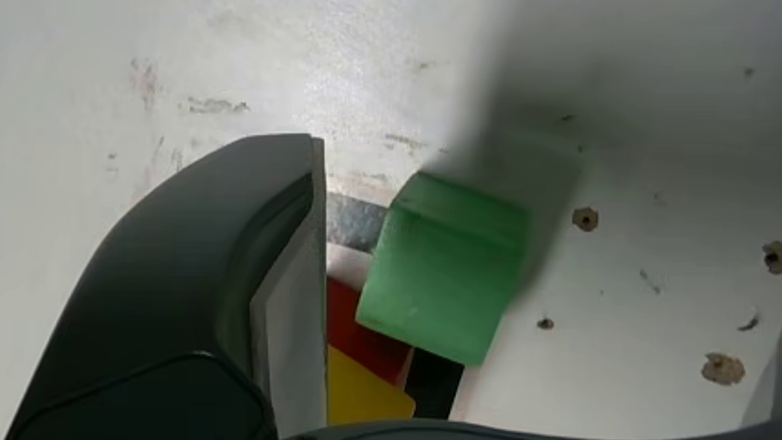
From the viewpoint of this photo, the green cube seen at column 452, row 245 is 19.7 cm away.
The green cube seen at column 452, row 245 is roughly 4.0 cm across.
